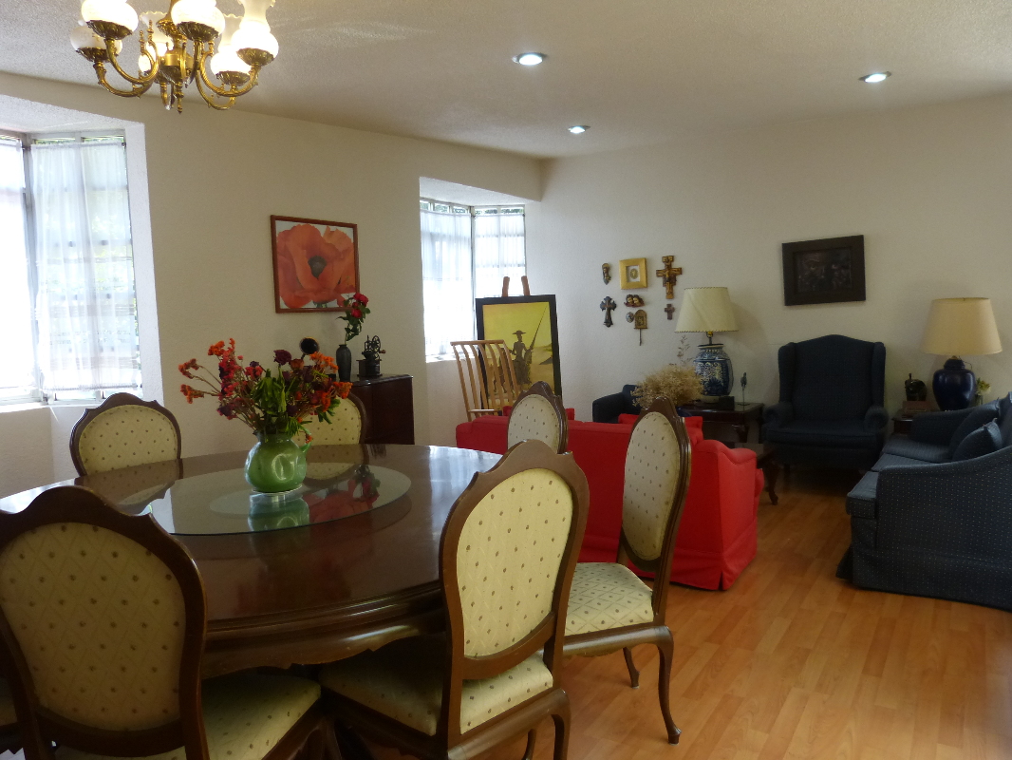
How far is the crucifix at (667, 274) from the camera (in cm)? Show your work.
Edge pixels: (667, 255), (670, 299)
True size: about 37.7 cm
Apparent size = sqrt((670 - 667)^2 + (299 - 255)^2) = 44 px
Focal length: about 730 px
Depth = focal length * true size / apparent size = 730 * 37.7 / 44 = 625.5 cm
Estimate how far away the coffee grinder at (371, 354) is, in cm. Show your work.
Edge pixels: (376, 335), (367, 377)
True size: about 28.3 cm
Apparent size = sqrt((376 - 367)^2 + (377 - 335)^2) = 43 px
Depth = focal length * true size / apparent size = 730 * 28.3 / 43 = 480.4 cm
